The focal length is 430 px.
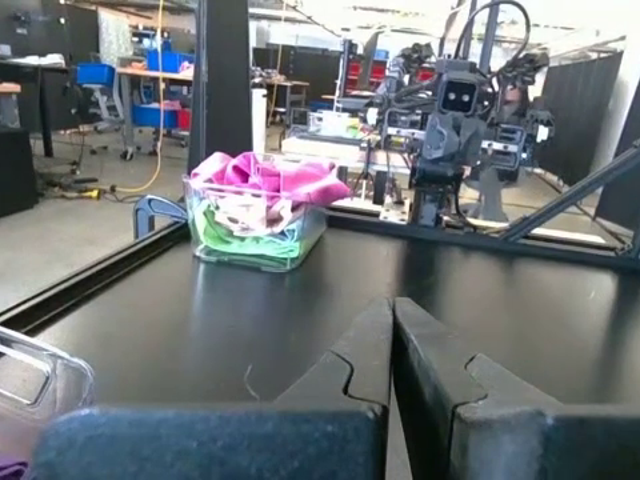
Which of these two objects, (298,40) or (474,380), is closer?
(474,380)

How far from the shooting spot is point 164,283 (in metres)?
0.524

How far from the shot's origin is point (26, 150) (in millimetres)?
3365

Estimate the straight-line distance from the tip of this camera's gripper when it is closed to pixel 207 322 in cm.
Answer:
37.3

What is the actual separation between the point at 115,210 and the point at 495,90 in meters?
3.508

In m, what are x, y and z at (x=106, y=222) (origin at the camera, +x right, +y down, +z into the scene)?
(-1.550, -0.130, 3.271)

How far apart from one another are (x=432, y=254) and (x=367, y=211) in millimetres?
183

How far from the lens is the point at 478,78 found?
1.790 feet

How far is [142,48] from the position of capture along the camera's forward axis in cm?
469.8

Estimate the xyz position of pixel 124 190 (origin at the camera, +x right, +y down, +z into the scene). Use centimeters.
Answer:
(-168.8, -43.4, 389.8)

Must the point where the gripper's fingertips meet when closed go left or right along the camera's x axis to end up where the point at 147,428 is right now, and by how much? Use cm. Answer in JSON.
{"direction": "left", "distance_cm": 3.3}

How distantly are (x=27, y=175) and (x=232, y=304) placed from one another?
11.822 ft

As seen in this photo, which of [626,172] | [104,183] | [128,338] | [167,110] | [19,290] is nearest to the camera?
[128,338]

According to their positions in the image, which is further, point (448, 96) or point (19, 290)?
point (19, 290)

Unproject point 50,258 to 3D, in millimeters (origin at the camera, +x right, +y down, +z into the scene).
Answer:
(-1566, 106, 2633)

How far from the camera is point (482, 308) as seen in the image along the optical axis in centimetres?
51.1

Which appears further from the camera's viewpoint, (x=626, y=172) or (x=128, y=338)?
(x=626, y=172)

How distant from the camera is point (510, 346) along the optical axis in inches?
17.24

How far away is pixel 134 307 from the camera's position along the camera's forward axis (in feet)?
1.545

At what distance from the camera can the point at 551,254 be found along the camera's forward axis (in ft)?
2.278

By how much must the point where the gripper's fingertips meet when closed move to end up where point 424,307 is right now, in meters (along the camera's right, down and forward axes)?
(0.106, 0.060, 0.398)

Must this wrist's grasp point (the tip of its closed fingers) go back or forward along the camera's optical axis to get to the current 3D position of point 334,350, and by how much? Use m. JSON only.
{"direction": "back", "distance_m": 0.033}

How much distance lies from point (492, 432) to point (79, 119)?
520.5cm

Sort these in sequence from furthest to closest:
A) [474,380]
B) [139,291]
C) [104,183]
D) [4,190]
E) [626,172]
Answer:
[104,183] > [4,190] > [626,172] > [139,291] > [474,380]

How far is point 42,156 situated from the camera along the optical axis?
4.329 metres

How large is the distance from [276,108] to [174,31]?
1.454 metres
